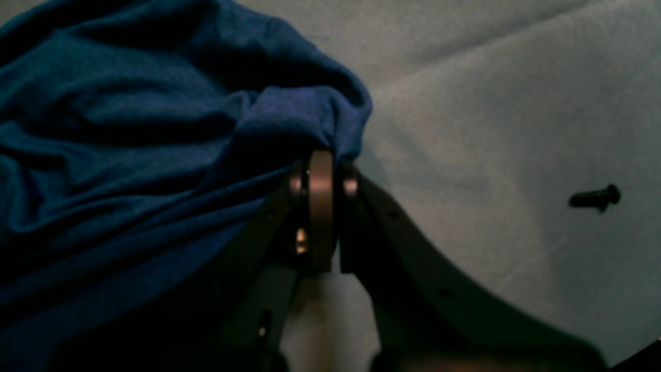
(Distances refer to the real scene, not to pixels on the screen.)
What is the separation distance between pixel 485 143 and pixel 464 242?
1.88 inches

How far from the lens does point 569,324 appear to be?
12.5 cm

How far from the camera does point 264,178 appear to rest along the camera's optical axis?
0.395ft

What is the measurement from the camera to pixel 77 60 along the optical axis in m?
0.127

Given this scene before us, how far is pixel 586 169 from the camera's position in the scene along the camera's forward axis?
0.128 meters

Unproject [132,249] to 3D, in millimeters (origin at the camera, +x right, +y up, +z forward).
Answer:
(-89, -28, 126)

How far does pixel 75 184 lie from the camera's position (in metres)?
0.127

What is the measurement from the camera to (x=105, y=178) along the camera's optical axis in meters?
0.128

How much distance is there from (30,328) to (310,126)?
164 millimetres

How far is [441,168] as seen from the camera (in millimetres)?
135

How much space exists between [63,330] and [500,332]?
180 millimetres

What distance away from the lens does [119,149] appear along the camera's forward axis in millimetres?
131

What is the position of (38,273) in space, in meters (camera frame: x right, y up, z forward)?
(-0.136, -0.041, 0.129)

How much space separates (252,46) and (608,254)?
181mm

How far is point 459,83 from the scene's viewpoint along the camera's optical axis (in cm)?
13.6

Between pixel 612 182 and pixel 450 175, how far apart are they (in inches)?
2.82

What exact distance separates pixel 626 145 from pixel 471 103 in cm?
7.1

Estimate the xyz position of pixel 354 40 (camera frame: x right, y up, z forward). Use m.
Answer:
(0.012, 0.075, 0.144)
